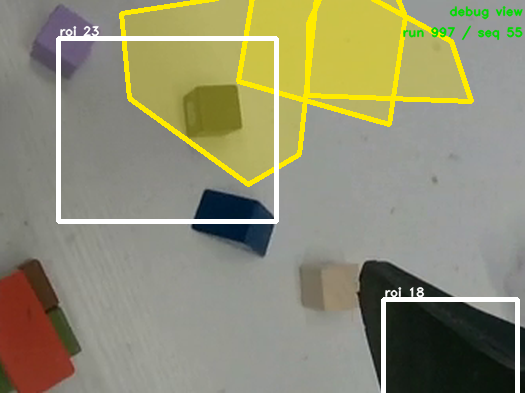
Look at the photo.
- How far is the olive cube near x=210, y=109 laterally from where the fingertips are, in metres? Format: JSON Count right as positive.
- {"right_m": 0.016}
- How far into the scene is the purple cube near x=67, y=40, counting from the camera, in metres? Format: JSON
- {"estimate_m": 0.376}
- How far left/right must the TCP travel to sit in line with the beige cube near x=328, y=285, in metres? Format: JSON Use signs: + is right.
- {"right_m": 0.096}
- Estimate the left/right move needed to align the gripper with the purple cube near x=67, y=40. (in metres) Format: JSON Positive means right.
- {"right_m": -0.072}
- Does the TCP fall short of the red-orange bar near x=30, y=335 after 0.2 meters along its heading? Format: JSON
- {"estimate": false}
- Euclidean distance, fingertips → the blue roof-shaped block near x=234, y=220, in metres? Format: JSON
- {"estimate_m": 0.260}
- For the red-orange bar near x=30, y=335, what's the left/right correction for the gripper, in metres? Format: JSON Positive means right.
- {"right_m": -0.084}
